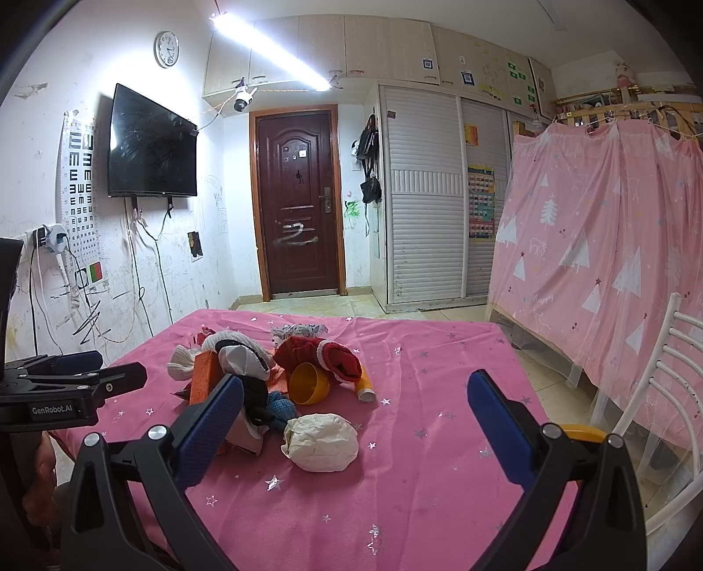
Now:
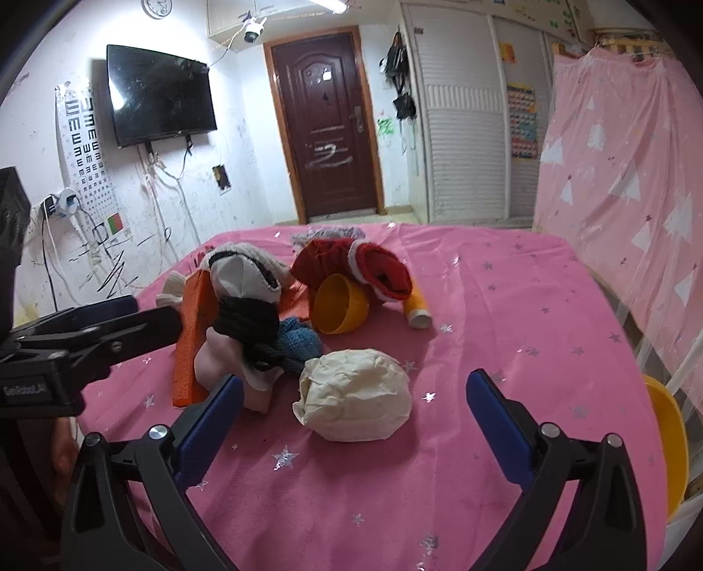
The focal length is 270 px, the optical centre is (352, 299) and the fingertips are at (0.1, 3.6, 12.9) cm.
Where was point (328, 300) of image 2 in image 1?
[301, 380]
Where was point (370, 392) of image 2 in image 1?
[331, 438]
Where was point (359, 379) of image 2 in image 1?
[324, 430]
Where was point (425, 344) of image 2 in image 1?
[369, 412]
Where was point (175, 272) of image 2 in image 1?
[181, 346]
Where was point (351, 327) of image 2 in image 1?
[317, 400]
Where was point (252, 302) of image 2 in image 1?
[252, 379]
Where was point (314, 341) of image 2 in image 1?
[292, 408]
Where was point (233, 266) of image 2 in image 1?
[238, 353]
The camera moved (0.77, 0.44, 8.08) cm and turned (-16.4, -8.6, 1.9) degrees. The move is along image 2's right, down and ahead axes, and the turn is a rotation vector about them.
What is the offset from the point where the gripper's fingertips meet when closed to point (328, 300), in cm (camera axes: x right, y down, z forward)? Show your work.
Same point in image 1: (301, 380)
Lens distortion: too large to triangulate
Depth by eye ≈ 19.7 cm
Right of the camera = (x - centre x) · depth / focal length = (328 - 352) · 19.7 / 270 = -1.8 cm
Down from the camera = (y - centre y) · depth / focal length = (300 - 299) · 19.7 / 270 = 0.1 cm
From the fingertips = (right, down, depth) - fingertips = (-1.8, 0.1, 19.7) - (0.1, 3.6, 12.9) = (-1.9, -3.5, 6.8) cm
Would the fingertips close on that exact spot? no
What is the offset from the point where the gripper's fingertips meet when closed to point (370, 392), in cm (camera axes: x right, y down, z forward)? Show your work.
Same point in image 1: (331, 438)
Lens distortion: too large to triangulate
Depth by eye ≈ 11.3 cm
Right of the camera = (x - centre x) · depth / focal length = (370 - 352) · 11.3 / 270 = 0.8 cm
Down from the camera = (y - centre y) · depth / focal length = (392 - 299) · 11.3 / 270 = 3.9 cm
From the fingertips = (right, down, depth) - fingertips = (0.8, 3.9, 11.3) - (0.1, 3.6, 12.9) = (0.7, 0.3, -1.6) cm
Would the fingertips close on that exact spot? yes
